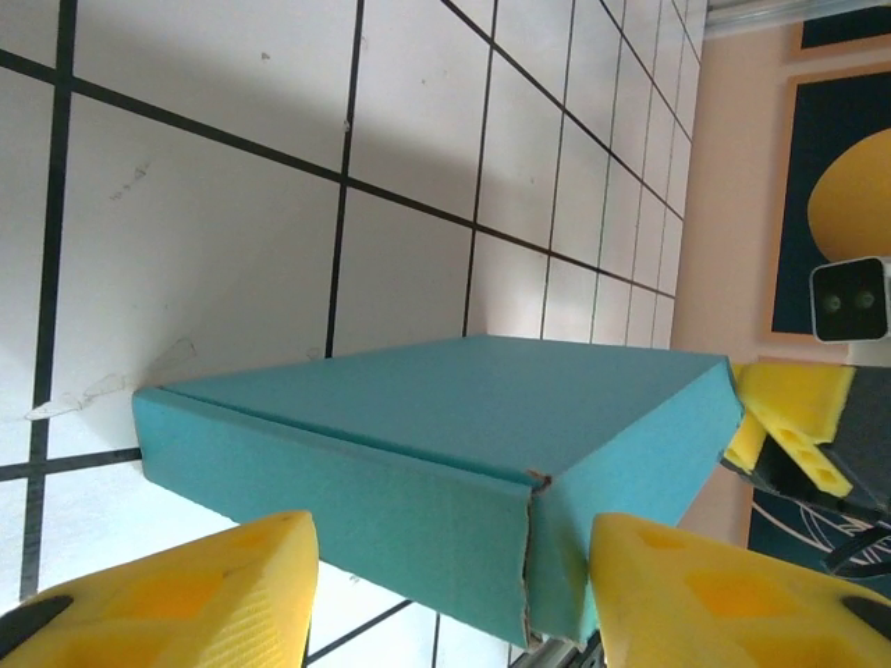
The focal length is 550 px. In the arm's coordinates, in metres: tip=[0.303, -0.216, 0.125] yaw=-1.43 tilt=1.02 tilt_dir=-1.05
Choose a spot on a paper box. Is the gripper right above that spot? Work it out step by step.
Paper box: pixel (453, 466)
Where the gripper would land: (113, 425)
Error right in the image ≈ 0.011 m
Error up in the image ≈ 0.008 m (as if seen from straight overhead; perspective puts the point's pixel below the landing spot)
Image right, in the arm's axes = (cos(yaw), sin(yaw)) = (cos(-1.43), sin(-1.43)) = (0.140, -0.990)
Image up, in the arm's axes = (-sin(yaw), cos(yaw)) = (0.990, 0.140)
Move = error right × image right + error up × image up = 0.011 × (0.140, -0.990) + 0.008 × (0.990, 0.140) = (0.009, -0.010) m
New position = tip + move = (0.303, -0.216) + (0.009, -0.010) = (0.312, -0.226) m
Distance to move = √(0.009² + (-0.010)²) = 0.013 m
Lined up (within 0.02 m)? 0.013 < 0.02, so yes
